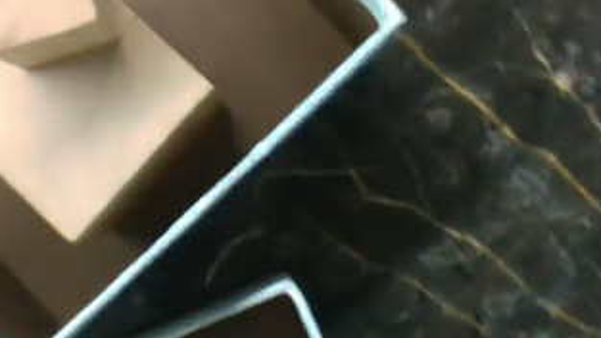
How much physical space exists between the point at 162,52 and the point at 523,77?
5.20 inches

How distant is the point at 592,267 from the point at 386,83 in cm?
9.3

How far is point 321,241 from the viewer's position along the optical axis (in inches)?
11.86

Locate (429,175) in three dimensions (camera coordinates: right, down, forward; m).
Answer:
(0.044, 0.002, 0.303)

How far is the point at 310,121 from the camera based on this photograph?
0.991 feet

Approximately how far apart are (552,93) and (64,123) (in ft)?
0.546

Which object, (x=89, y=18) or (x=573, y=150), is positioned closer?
(x=89, y=18)

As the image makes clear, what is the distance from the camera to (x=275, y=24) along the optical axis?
30.1 cm

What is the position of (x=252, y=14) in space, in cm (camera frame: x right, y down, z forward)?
(-1.7, -5.4, 30.0)

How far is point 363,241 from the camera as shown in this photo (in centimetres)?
30.2

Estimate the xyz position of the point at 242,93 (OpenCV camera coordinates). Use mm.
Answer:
(-20, -26, 300)

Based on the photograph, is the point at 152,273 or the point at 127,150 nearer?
the point at 127,150

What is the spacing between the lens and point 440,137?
0.303 metres

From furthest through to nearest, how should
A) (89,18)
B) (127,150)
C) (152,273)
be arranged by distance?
(152,273) → (127,150) → (89,18)

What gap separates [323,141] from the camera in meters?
0.302

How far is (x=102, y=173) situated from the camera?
0.238 m

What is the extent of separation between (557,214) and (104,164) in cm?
15.7

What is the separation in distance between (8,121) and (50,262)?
2.96 inches

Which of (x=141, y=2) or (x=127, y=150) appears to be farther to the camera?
(x=141, y=2)

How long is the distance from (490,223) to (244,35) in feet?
0.349

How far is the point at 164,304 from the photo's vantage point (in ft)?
0.976

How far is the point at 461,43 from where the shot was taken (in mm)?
304

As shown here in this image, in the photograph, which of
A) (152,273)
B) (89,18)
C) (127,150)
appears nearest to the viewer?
(89,18)
